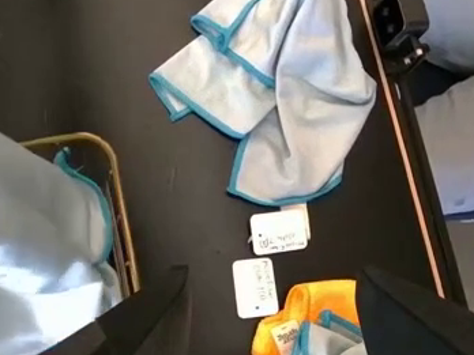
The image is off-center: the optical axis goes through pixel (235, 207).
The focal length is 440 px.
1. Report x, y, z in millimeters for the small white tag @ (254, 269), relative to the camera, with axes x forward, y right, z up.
(389, 16, -56)
